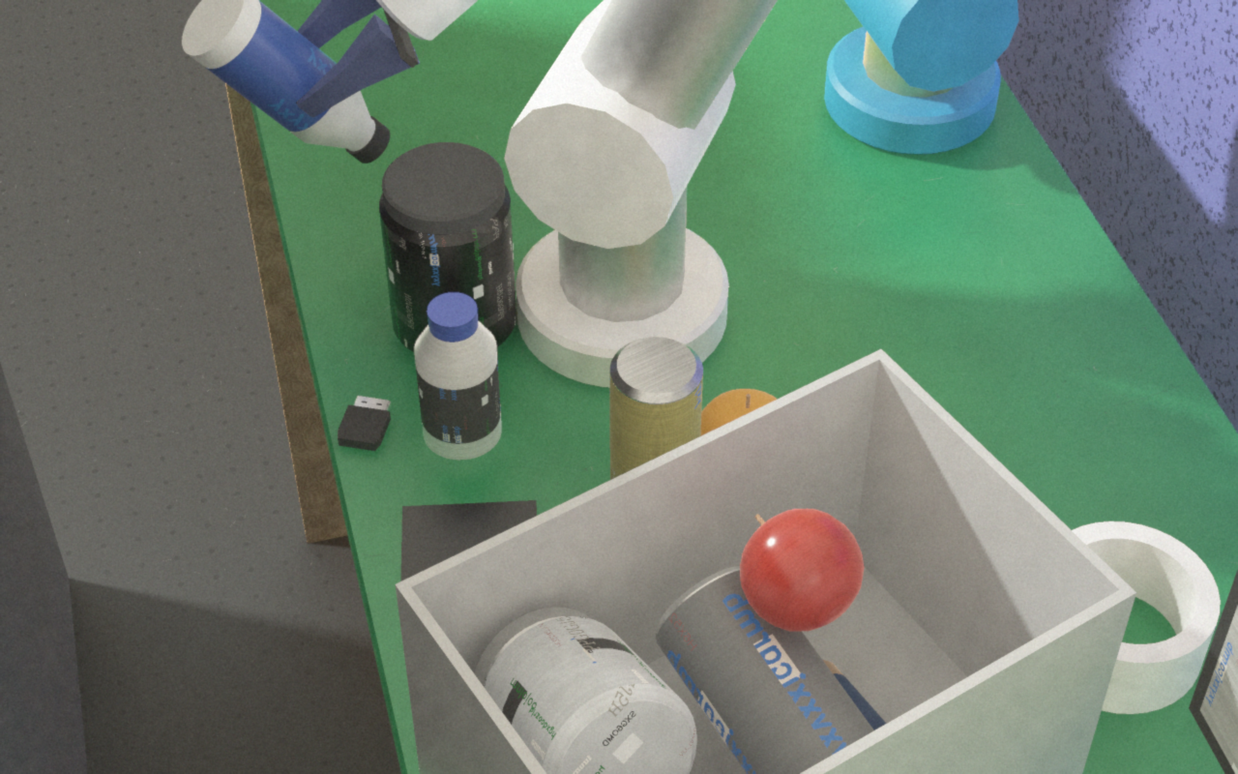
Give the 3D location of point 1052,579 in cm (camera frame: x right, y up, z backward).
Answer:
(22.1, -9.8, -101.5)

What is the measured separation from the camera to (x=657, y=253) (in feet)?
4.129

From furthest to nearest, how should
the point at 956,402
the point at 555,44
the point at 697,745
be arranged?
the point at 555,44, the point at 956,402, the point at 697,745

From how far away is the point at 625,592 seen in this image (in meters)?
1.080

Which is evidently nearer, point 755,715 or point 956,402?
point 755,715

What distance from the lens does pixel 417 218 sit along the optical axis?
1227 mm

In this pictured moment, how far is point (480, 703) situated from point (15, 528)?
1130mm

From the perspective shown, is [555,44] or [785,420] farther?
[555,44]

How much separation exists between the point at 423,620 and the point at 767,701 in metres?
0.180

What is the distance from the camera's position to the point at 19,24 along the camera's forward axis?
307.1 cm

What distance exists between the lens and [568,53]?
3.960 feet

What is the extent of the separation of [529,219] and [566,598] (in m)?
0.433

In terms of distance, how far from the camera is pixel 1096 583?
983 mm

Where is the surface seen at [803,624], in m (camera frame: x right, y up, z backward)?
(0.092, -0.119, -0.996)

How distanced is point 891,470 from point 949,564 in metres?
0.061

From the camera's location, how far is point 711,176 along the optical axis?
1.449 meters

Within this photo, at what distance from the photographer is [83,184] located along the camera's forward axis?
9.204 feet

